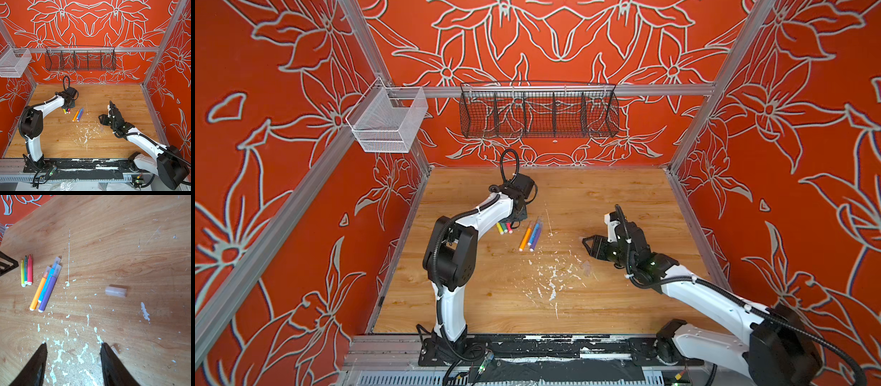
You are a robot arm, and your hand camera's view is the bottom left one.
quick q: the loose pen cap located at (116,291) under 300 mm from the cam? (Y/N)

Y

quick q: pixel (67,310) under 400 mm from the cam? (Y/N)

Y

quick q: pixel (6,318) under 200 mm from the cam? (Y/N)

N

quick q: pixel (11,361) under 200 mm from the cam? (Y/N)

N

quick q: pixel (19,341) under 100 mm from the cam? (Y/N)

N

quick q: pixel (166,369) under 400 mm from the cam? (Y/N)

Y

